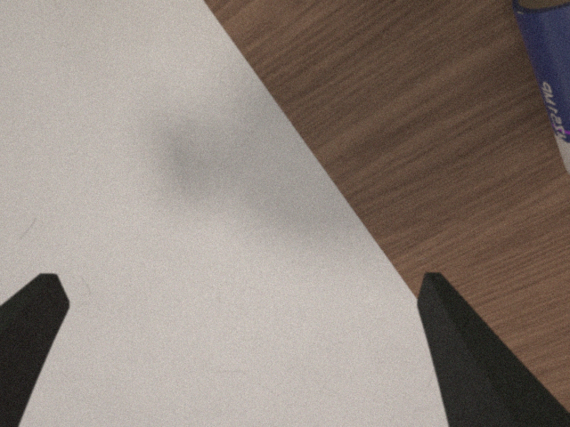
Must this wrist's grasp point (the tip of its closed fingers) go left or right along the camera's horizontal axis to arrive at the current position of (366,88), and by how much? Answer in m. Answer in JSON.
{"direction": "right", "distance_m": 0.036}

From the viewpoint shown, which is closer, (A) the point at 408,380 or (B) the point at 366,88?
(B) the point at 366,88

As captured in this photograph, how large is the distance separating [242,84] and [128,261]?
0.092 m

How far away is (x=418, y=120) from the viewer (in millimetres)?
137

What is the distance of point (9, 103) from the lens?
13.1 cm

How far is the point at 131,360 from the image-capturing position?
21.1cm

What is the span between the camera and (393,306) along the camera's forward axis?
191 mm

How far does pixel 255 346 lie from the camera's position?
0.206m

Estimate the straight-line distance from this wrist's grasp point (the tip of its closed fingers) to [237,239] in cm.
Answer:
7.7

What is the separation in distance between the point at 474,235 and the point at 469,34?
0.081 metres

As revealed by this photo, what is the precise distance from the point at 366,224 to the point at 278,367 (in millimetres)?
103

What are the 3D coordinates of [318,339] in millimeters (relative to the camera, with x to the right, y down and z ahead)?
(17, 64, 204)

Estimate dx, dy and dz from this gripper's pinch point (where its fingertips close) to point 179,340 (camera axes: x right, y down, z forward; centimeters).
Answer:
(-4.4, 4.7, 11.2)

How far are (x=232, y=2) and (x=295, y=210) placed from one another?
0.249 feet

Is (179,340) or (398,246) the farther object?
(179,340)

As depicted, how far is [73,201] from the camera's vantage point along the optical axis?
0.153 metres

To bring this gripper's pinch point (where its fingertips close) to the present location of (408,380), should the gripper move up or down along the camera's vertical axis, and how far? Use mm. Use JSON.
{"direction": "down", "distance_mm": 78}

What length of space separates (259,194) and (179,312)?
0.077m

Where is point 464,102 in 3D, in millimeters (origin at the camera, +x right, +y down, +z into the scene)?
(60, -37, 134)

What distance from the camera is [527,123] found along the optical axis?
139mm

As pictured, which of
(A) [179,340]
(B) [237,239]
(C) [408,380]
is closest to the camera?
(B) [237,239]

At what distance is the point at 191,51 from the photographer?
12.3 centimetres

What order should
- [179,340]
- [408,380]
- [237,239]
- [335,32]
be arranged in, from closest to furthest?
[335,32] < [237,239] < [179,340] < [408,380]

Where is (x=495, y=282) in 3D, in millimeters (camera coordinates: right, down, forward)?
(96, 32, 183)

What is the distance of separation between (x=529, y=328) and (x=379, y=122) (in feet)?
0.472

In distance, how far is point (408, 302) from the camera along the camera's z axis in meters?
0.190
